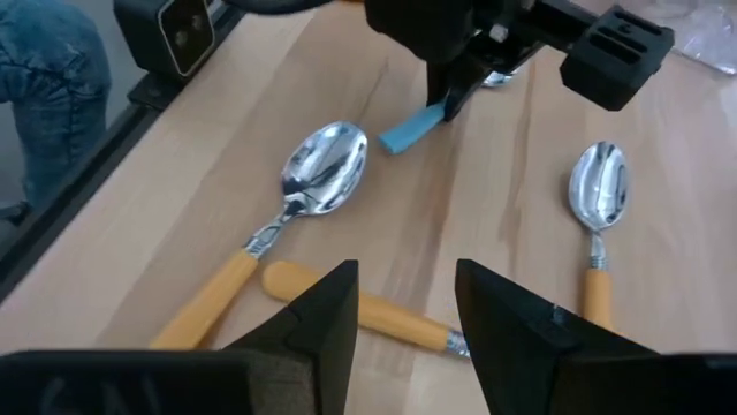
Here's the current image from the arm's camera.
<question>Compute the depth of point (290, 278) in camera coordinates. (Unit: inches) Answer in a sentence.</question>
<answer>The estimated depth of point (290, 278) from the camera is 7.2 inches.</answer>
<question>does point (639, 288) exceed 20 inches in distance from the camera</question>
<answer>No.</answer>
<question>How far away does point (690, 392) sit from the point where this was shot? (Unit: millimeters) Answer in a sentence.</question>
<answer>Point (690, 392) has a depth from the camera of 37 millimeters.</answer>
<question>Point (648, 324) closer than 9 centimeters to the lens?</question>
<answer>No.</answer>
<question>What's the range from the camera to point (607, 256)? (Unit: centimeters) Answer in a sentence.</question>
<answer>The estimated depth of point (607, 256) from the camera is 23.2 centimeters.</answer>
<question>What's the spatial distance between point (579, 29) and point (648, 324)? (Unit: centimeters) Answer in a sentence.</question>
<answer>In the real scene, point (579, 29) and point (648, 324) are separated by 17.0 centimeters, point to point.</answer>
